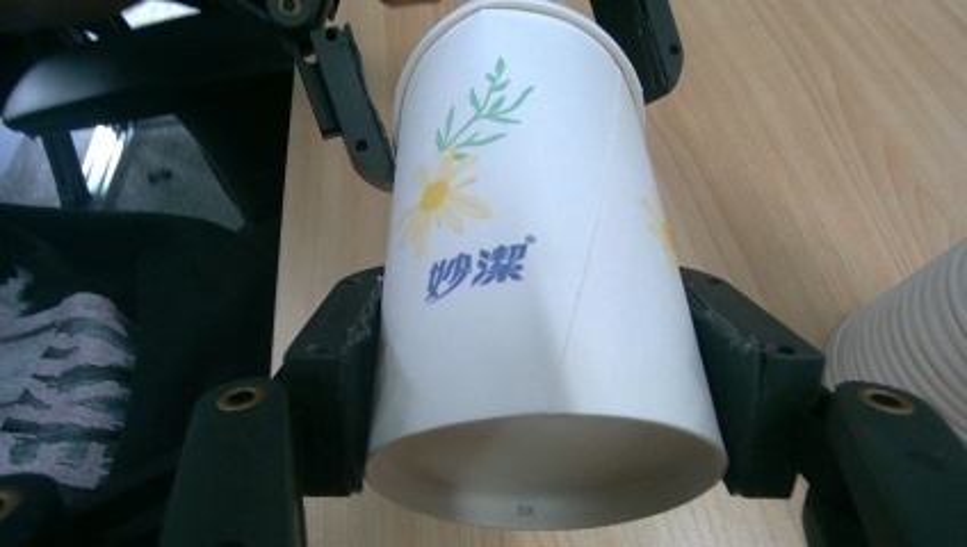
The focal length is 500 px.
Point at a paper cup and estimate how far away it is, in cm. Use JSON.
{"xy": [546, 429], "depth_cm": 6.6}
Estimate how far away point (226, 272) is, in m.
0.299
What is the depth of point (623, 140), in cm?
8.7
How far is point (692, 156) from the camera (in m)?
0.275
